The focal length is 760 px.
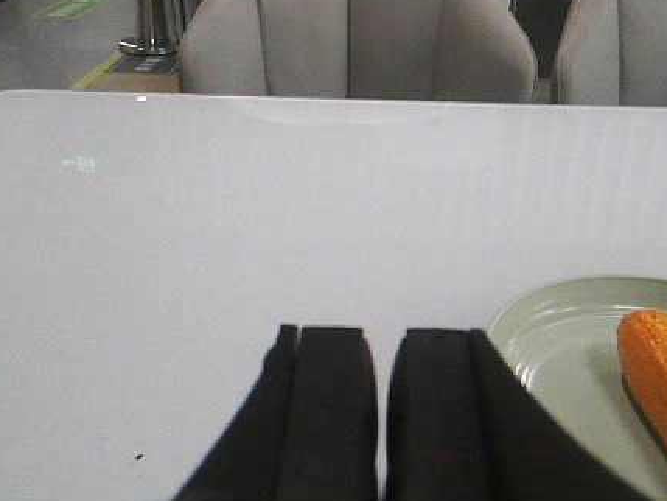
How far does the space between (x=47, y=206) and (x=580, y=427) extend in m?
0.427

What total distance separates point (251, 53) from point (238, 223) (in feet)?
1.782

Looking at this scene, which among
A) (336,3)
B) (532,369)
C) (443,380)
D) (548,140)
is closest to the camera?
(443,380)

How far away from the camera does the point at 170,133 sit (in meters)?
0.748

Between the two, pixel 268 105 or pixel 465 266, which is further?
pixel 268 105

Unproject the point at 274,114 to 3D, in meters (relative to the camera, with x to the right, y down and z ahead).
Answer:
(-0.063, -0.144, 0.807)

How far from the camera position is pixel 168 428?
0.381 metres

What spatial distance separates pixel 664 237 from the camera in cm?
56.4

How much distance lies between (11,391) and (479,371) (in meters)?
0.359

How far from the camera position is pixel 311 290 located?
1.620 ft

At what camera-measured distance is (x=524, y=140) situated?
2.464 ft

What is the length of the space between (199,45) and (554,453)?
3.220 feet

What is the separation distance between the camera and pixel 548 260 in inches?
20.89

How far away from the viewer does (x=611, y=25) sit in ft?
3.548

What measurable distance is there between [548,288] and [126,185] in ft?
1.184

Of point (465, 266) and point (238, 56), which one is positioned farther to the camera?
point (238, 56)

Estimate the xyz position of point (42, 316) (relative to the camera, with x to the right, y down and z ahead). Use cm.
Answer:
(-17.0, 3.8, 46.6)

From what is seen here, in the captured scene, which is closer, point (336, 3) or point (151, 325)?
point (151, 325)

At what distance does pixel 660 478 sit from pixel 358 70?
2.890 ft

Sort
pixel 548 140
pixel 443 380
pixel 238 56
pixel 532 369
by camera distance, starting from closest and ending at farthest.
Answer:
1. pixel 443 380
2. pixel 532 369
3. pixel 548 140
4. pixel 238 56

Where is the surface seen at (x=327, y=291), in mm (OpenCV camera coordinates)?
(-4, 26, 492)

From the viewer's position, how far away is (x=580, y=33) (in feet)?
3.450

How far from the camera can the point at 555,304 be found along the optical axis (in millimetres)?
438
